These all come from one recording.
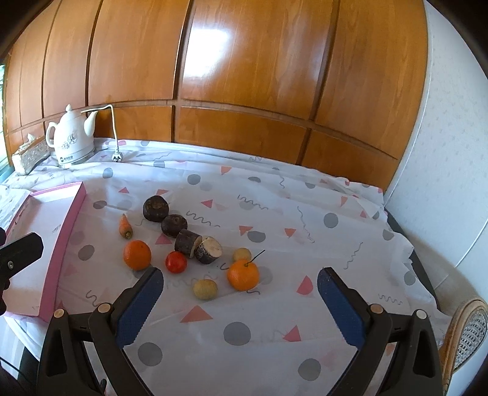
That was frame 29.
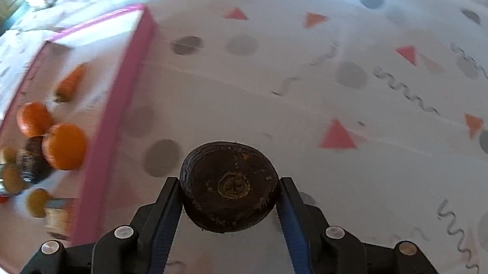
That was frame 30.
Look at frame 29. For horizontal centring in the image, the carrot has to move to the right.
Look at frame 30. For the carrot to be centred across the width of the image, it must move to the right.
